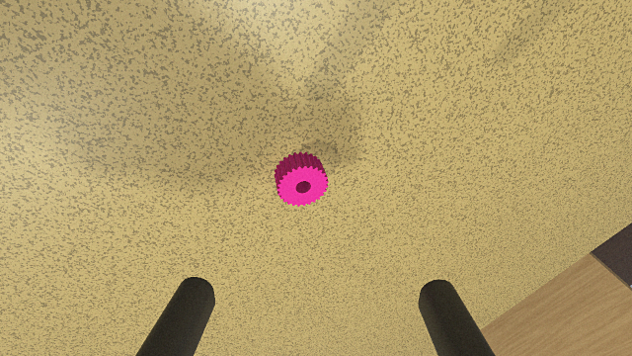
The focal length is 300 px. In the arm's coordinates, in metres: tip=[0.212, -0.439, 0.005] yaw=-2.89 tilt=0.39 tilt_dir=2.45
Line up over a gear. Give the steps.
Gear: at (299, 172)
Where the gripper would land: (281, 155)
Error right in the image: about 0.009 m
Error up in the image: about -0.003 m
Image right, in the arm's axes = (cos(yaw), sin(yaw)) = (cos(-2.89), sin(-2.89)) = (-0.969, -0.249)
Image up, in the arm's axes = (-sin(yaw), cos(yaw)) = (0.249, -0.969)
Move = error right * image right + error up * image up = 0.009 * (-0.969, -0.249) + (-0.003) * (0.249, -0.969) = (-0.009, 0.001) m
Target = tip + move = (0.212, -0.439) + (-0.009, 0.001) = (0.203, -0.438) m
Distance to move = sqrt((-0.009)^2 + 0.001^2) = 0.009 m
Already lined up (within 0.02 m)? 0.009 < 0.02, so yes
